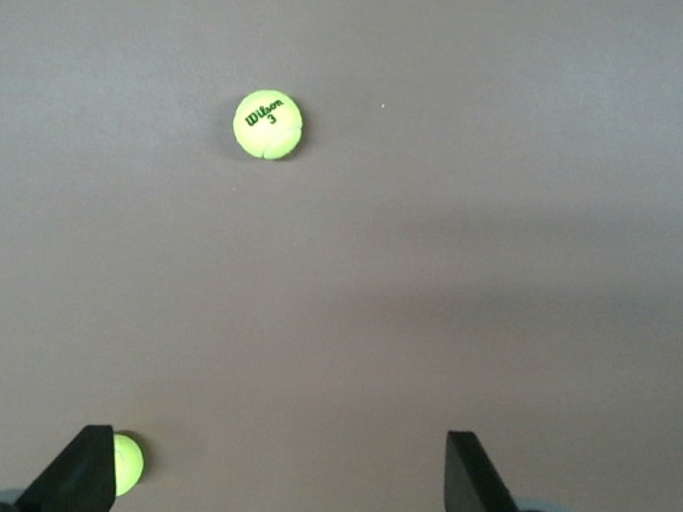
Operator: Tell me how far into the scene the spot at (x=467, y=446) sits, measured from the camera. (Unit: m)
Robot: Roughly 0.140 meters from the viewpoint.
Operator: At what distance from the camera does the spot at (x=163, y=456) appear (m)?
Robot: I'd say 0.661 meters.
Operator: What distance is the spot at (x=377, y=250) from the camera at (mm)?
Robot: 628 millimeters from the camera.
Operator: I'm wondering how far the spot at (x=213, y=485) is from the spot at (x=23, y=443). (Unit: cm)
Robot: Best guess: 23.1 centimeters.
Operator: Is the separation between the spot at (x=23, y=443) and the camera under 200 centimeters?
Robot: Yes.
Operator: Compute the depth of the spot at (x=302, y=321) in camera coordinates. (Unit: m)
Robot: The camera is 0.639 meters from the spot at (x=302, y=321).
